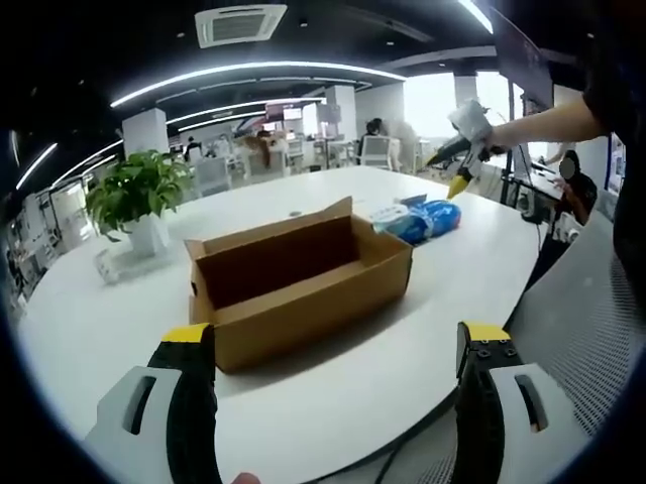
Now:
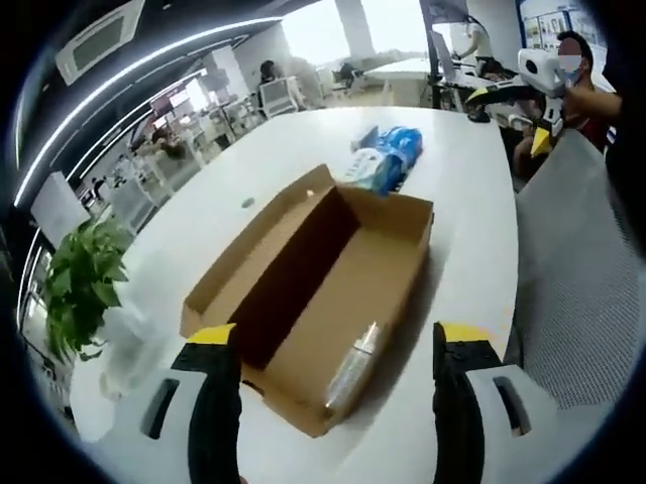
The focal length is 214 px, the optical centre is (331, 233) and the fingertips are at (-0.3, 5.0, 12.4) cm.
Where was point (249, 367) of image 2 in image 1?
[209, 301]
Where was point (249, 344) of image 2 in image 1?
[218, 287]
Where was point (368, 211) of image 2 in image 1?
[371, 250]
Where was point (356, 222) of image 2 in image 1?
[357, 254]
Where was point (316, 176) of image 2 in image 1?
[343, 205]
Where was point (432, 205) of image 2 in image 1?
[411, 247]
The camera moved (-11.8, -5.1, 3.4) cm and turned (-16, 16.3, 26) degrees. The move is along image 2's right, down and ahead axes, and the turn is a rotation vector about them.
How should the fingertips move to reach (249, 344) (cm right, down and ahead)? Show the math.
Match in image 1: (218, 287)
Lens distortion: noticeable, but triangulation still works here
Without the rotation = (218, 287) rotated by (16, -16.3, -26) degrees = (167, 296)
Disparity in x = 167 - 249 = -82 px
Pixels from centre = 167 - 331 = -164 px
Depth = (focal length * move right - pixels from centre * move ahead) / disparity = (214 * (-11.8) - (-164) * 3.4) / (-82) = (-2525.2 - (-557.6)) / (-82) = -1967.6 / (-82) = 24.0 cm
Right of the camera ≈ -10.7 cm
Down from the camera ≈ 14.6 cm
Offset = (right, down, depth) - fingertips = (-10.7, 14.6, 24.0) - (-0.3, 5.0, 12.4) = (-10.4, 9.6, 11.6) cm
If I closed now, would that point be between the fingertips? no
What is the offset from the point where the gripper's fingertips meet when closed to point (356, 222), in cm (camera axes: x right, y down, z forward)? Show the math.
Match in image 1: (357, 254)
Lens distortion: small
Without the rotation = (357, 254) rotated by (16, -16.3, -26) degrees = (290, 195)
Disparity in x = 290 - 356 = -66 px
Pixels from centre = 290 - 331 = -41 px
Depth = (focal length * move right - pixels from centre * move ahead) / disparity = (214 * (-11.8) - (-41) * 3.4) / (-66) = (-2525.2 - (-139.4)) / (-66) = -2385.8 / (-66) = 36.1 cm
Right of the camera ≈ 4.4 cm
Down from the camera ≈ -2.0 cm
Offset = (right, down, depth) - fingertips = (4.4, -2.0, 36.1) - (-0.3, 5.0, 12.4) = (4.7, -7.0, 23.7) cm
If I closed now, would that point be between the fingertips? no
